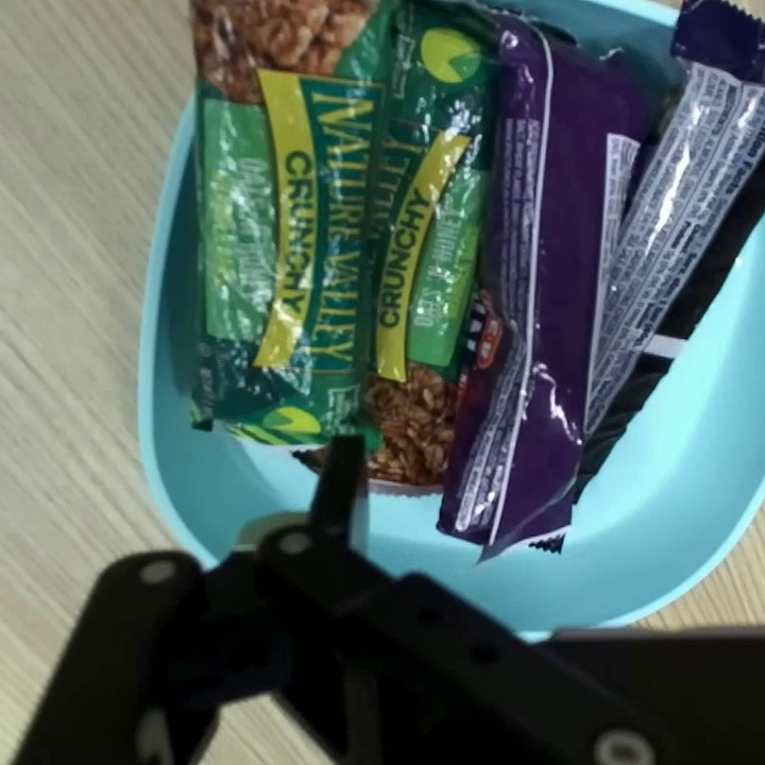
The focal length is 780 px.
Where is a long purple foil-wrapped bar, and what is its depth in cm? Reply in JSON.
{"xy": [573, 109], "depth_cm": 18.3}
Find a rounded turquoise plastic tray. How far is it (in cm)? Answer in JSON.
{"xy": [681, 485], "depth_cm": 26.7}
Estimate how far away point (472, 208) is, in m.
0.193
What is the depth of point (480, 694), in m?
0.079
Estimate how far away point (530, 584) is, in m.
0.264
